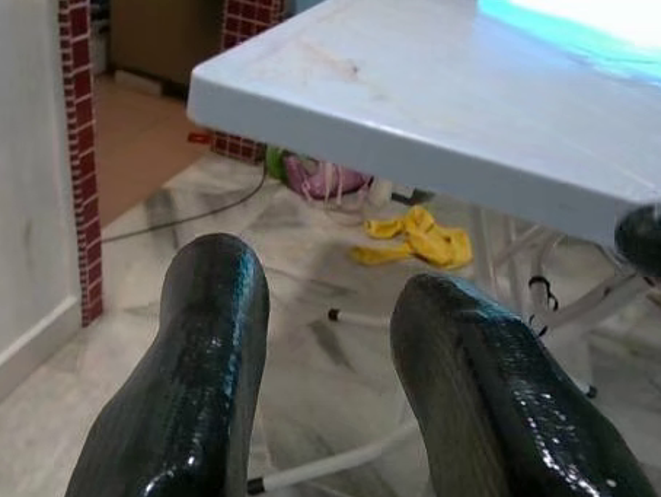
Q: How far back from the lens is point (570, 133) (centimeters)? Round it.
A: Seen from the camera, point (570, 133) lies at a depth of 54 centimeters.
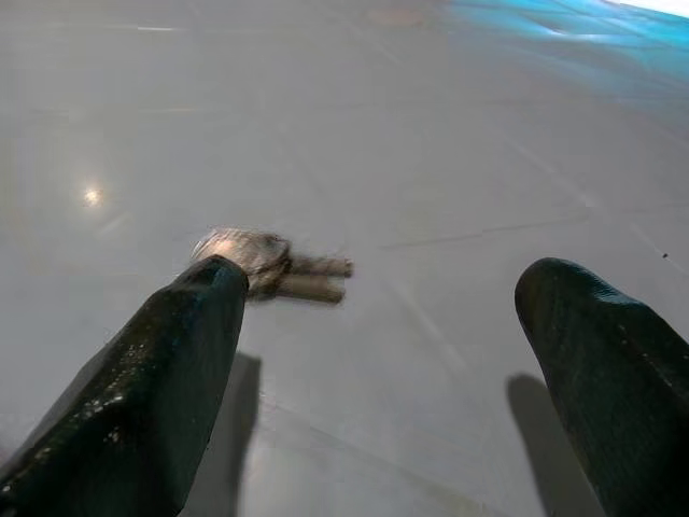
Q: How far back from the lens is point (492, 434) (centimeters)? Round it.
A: Seen from the camera, point (492, 434) lies at a depth of 11 centimeters.
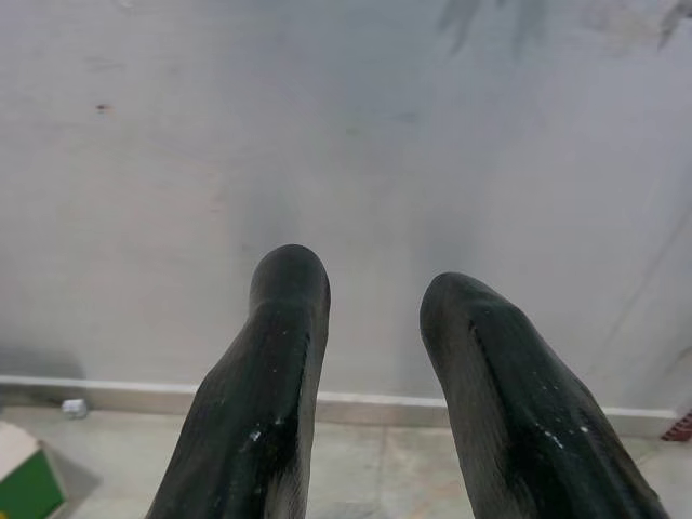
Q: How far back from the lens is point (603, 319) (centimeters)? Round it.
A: Seen from the camera, point (603, 319) lies at a depth of 83 centimeters.
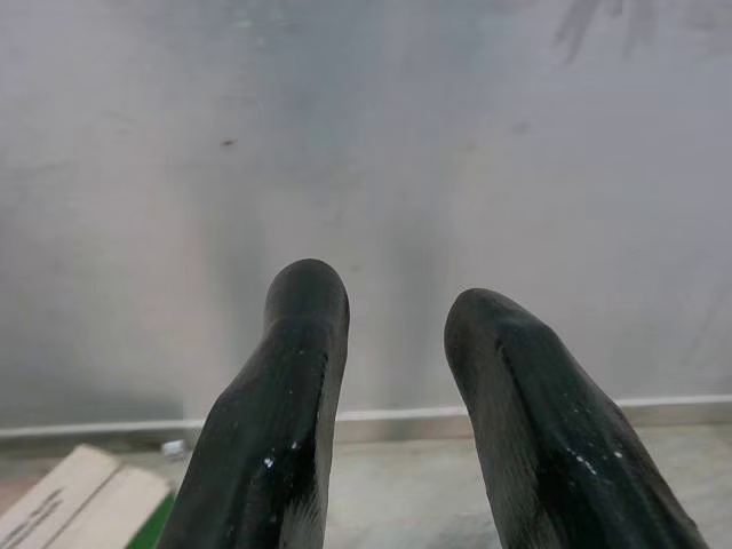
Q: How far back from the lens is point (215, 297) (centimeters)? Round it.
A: Seen from the camera, point (215, 297) lies at a depth of 79 centimeters.
